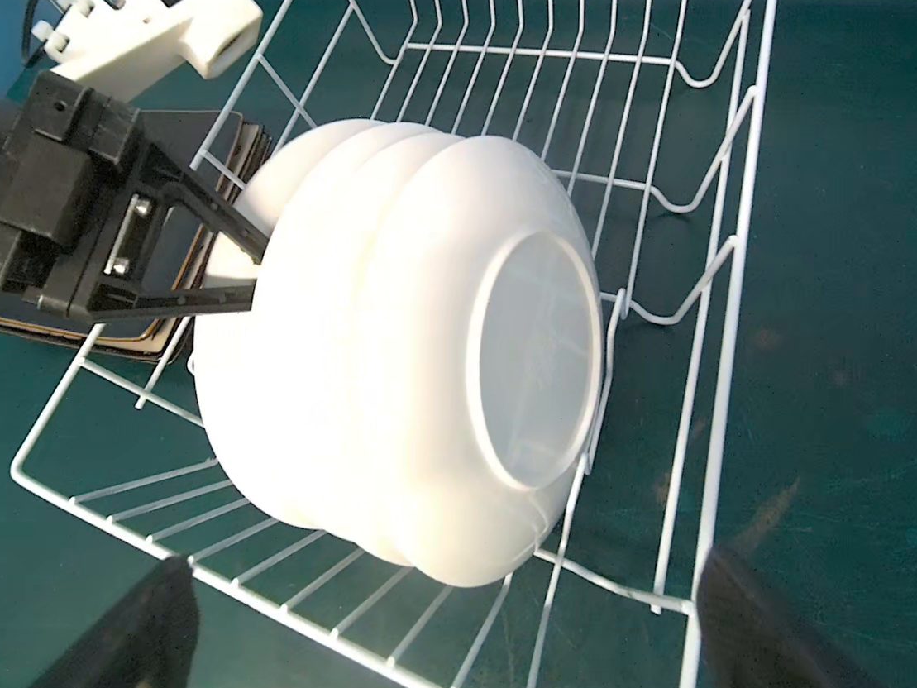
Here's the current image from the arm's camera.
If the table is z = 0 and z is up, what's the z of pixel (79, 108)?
around 25.1 cm
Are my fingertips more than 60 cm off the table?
no
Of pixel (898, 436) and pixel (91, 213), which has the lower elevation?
pixel (898, 436)
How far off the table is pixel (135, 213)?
around 22.2 cm
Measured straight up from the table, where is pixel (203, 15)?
around 23.4 cm
